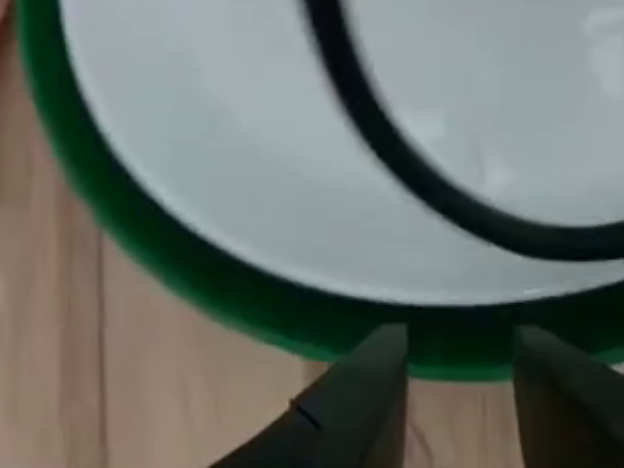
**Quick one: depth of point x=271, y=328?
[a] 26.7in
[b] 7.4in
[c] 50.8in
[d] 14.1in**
b

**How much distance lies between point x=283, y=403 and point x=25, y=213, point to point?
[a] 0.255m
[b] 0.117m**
b

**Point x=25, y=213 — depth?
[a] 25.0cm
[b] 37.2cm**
a

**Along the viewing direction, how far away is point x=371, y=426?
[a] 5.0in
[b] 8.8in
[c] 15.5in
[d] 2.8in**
d

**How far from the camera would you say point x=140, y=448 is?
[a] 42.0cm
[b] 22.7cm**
b

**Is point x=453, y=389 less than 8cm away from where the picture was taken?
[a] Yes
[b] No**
b

